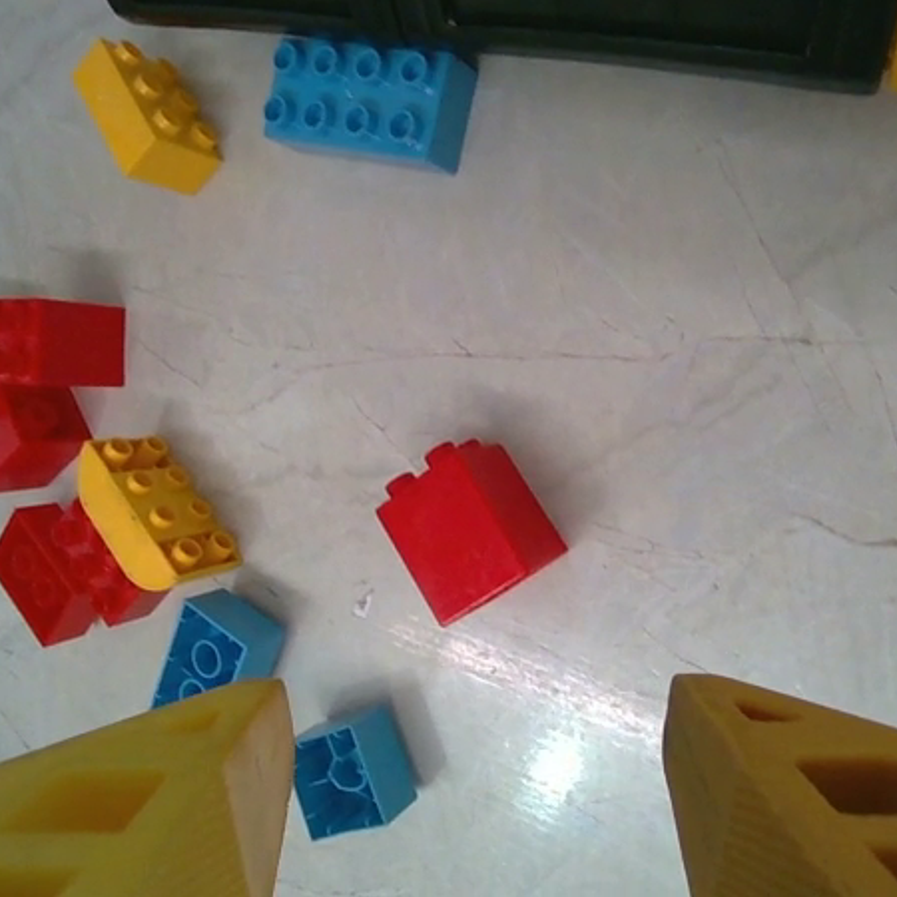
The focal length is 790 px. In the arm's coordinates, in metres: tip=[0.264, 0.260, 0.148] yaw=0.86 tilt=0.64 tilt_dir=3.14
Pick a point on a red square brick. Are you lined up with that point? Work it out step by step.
Red square brick: at (473, 529)
Where the gripper would land, going straight down: (689, 557)
Offset right in the picture ≈ -0.050 m
Offset up in the picture ≈ 0.009 m
Picture right, in the arm's axes = (cos(yaw), sin(yaw)) = (cos(0.86), sin(0.86)) = (0.652, 0.758)
Picture up, in the arm's axes = (-sin(yaw), cos(yaw)) = (-0.758, 0.652)
Move = offset right · picture right + offset up · picture up = -0.050 · (0.652, 0.758) + 0.009 · (-0.758, 0.652) = (-0.039, -0.032) m
Goal = tip + move = (0.264, 0.260) + (-0.039, -0.032) = (0.225, 0.228) m
Distance to move = √((-0.039)² + (-0.032)²) = 0.050 m
Lined up (within 0.02 m)? 0.050 ≥ 0.02, so no
